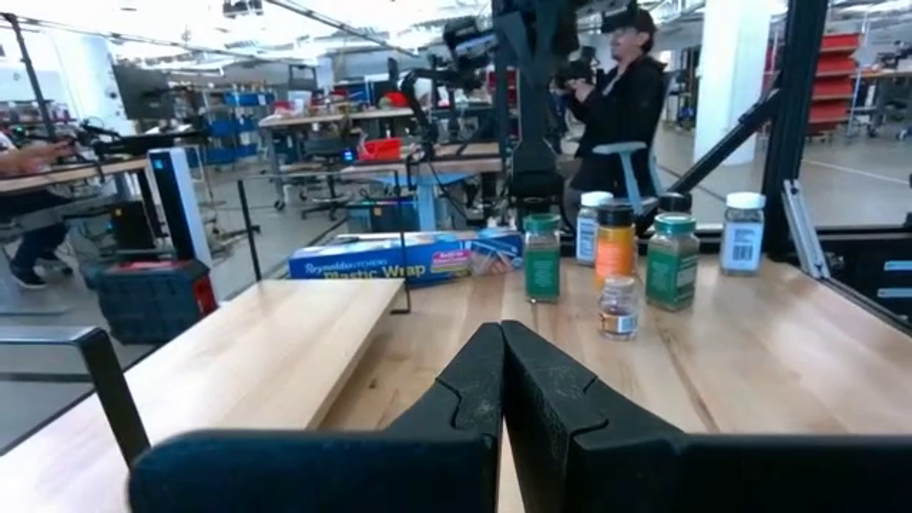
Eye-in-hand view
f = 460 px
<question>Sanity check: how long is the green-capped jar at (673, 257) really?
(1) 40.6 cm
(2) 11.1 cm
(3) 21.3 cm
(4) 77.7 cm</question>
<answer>2</answer>
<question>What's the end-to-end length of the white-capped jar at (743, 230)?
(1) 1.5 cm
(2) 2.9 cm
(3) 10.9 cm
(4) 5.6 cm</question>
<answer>3</answer>
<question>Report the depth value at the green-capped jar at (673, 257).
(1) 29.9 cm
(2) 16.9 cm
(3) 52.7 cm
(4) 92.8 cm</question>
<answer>3</answer>
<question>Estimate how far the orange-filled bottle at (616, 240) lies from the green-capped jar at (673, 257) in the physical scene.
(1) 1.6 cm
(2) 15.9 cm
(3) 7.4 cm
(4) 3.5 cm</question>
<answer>3</answer>
